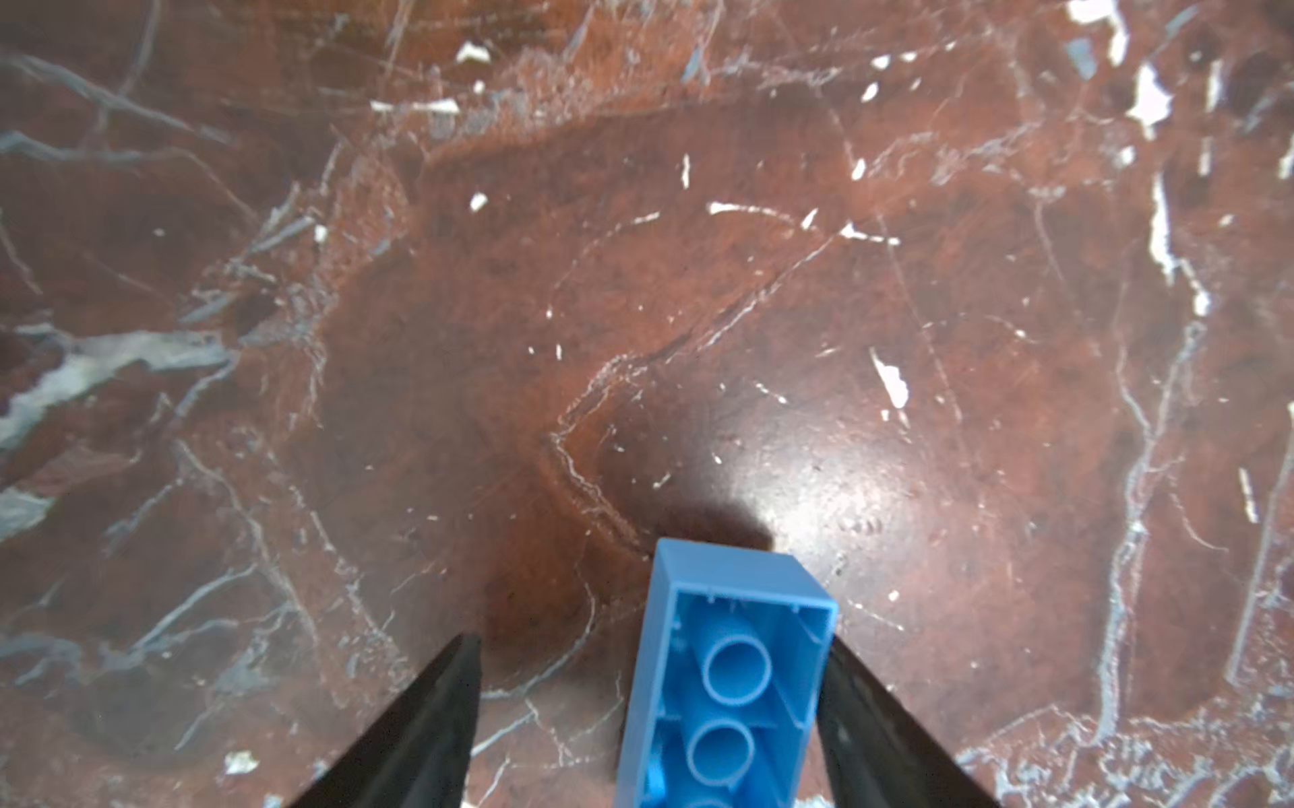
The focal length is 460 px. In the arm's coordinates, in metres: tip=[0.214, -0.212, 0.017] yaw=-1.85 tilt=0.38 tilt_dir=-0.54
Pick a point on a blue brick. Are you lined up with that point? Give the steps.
Blue brick: at (738, 621)
Spot straight below the gripper: (641, 664)
Error right in the image ≈ 0.018 m
Error up in the image ≈ 0.011 m
Image right, in the arm's axes = (cos(yaw), sin(yaw)) = (cos(-1.85), sin(-1.85)) = (-0.276, -0.961)
Image up, in the arm's axes = (-sin(yaw), cos(yaw)) = (0.961, -0.276)
Move = error right × image right + error up × image up = 0.018 × (-0.276, -0.961) + 0.011 × (0.961, -0.276) = (0.006, -0.020) m
Target = tip + move = (0.214, -0.212) + (0.006, -0.020) = (0.220, -0.232) m
Distance to move = √(0.006² + (-0.020)²) = 0.021 m
Lined up (within 0.02 m)? 0.021 ≥ 0.02, so no
